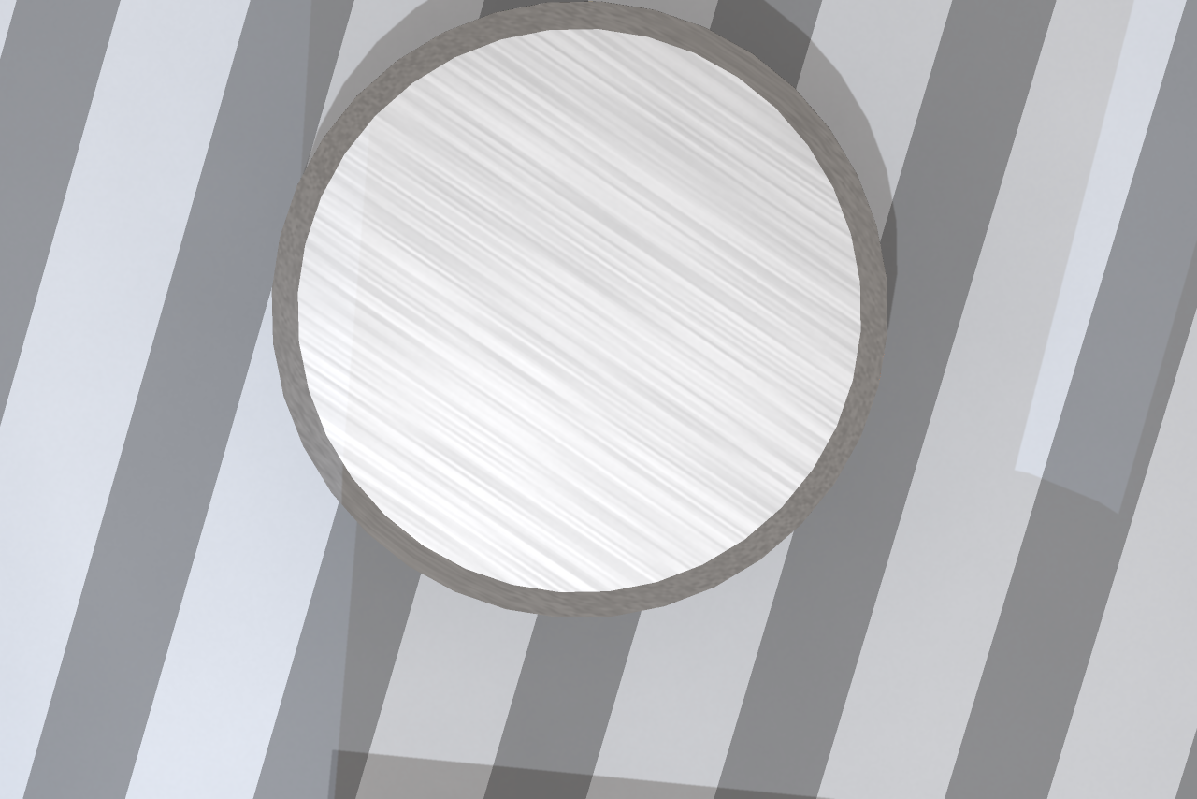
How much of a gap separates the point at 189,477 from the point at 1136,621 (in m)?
0.142

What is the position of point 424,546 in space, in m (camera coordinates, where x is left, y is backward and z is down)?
(0.024, -0.418, 0.020)

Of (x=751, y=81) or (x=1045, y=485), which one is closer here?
(x=751, y=81)

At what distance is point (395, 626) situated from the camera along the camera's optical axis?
17.87 inches

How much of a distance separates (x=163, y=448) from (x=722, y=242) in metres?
0.094

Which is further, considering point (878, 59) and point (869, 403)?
point (878, 59)

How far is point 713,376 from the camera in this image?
41.6cm

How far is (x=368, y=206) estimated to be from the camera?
0.415 meters

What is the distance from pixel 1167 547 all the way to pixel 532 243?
0.359 feet

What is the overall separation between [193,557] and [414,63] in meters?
0.086

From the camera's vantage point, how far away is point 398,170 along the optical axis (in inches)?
16.34

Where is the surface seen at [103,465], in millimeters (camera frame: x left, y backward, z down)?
(73, -453, 10)

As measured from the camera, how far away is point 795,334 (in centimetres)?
41.6

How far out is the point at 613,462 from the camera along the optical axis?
417mm

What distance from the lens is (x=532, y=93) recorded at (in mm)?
414

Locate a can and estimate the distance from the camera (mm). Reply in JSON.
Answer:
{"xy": [579, 309], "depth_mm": 416}

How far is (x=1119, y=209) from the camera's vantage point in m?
0.450
